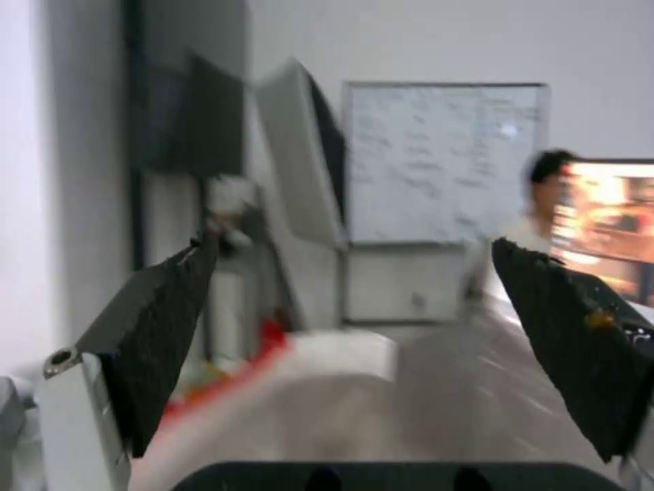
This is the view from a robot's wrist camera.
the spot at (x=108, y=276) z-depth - 3 feet
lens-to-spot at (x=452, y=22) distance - 9 feet
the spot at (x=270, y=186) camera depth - 9 feet
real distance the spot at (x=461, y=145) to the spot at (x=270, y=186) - 5 feet
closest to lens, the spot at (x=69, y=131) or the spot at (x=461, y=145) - the spot at (x=69, y=131)
